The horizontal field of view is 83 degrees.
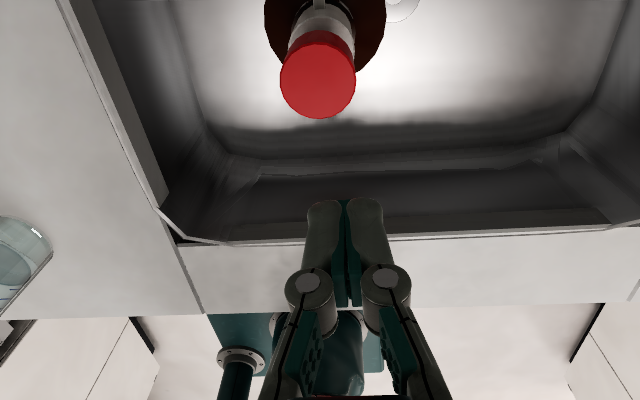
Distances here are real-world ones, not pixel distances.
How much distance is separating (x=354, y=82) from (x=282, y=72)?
3.7 cm

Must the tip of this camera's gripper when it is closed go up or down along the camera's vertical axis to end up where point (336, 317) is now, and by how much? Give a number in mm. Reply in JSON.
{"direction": "down", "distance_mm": 20}

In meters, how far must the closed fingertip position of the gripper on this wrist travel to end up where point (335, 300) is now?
0.02

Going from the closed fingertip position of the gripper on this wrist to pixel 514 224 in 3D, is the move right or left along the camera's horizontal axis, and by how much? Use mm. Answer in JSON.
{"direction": "right", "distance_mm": 203}

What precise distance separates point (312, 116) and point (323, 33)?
0.04 m

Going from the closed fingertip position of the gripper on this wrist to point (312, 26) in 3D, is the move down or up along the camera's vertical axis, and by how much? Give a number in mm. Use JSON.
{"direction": "up", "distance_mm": 120}

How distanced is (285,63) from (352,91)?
0.121 feet

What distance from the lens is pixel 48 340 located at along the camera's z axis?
1325 millimetres

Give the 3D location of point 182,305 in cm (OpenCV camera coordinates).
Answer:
(-18.3, 14.0, 48.0)

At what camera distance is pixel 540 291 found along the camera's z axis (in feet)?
1.45

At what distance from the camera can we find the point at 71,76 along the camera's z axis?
0.999ft

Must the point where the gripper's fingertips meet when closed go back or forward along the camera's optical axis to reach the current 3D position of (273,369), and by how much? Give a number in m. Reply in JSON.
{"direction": "back", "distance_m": 0.042}

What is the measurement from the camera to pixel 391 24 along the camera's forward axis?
0.45 m

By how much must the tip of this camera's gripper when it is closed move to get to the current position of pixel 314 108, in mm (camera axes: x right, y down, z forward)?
(-12, -61, 75)

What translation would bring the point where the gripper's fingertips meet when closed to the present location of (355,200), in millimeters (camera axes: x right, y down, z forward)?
(3, -12, 1)

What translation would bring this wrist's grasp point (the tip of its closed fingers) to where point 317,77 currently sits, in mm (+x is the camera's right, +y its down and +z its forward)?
(-10, -74, 65)

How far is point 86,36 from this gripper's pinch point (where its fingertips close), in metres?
0.30

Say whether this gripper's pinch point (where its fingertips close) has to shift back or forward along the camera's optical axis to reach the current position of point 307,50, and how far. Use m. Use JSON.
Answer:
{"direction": "forward", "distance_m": 0.057}

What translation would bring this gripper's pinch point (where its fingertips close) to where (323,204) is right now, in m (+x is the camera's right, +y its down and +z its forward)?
(-0.008, -0.010, 0.001)

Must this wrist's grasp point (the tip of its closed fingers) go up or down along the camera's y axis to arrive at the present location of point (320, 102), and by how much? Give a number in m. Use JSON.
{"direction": "up", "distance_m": 0.064}
